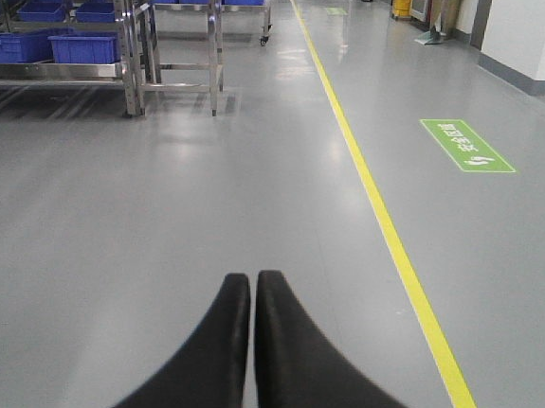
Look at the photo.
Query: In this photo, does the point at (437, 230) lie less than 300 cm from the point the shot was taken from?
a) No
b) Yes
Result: b
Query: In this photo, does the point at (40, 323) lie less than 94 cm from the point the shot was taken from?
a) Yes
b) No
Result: b
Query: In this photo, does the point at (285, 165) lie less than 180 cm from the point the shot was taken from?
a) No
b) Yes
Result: a
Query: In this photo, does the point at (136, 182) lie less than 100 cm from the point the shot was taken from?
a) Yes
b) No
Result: b
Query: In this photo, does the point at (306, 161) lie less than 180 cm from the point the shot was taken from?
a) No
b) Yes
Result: a
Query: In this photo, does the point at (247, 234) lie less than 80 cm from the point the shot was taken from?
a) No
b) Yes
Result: a
